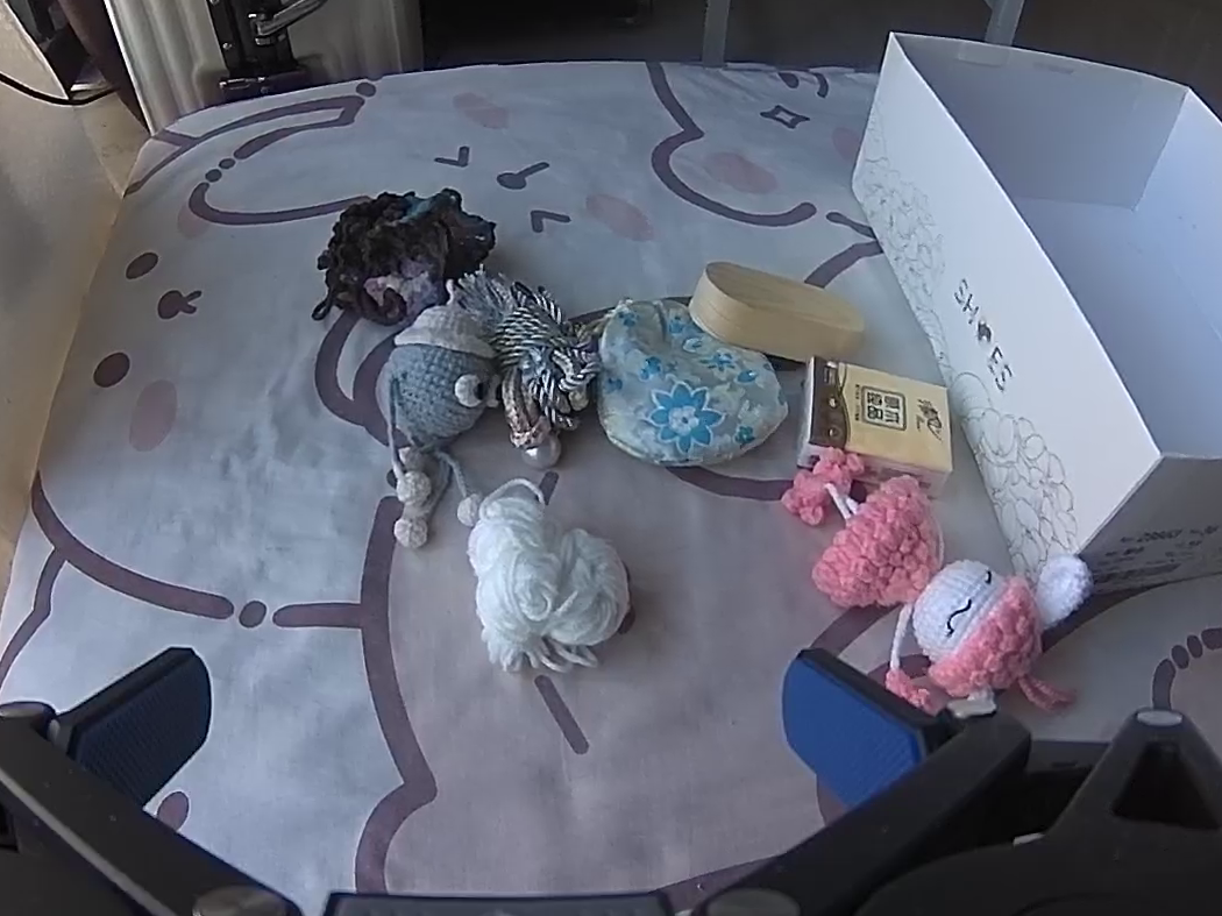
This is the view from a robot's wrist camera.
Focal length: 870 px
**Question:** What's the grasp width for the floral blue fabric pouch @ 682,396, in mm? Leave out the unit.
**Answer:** 85

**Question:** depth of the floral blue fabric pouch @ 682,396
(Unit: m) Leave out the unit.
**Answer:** 0.384

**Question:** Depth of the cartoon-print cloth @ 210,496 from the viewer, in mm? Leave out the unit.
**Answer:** 404

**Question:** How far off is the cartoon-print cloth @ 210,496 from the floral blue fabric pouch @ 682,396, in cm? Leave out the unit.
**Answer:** 22.7

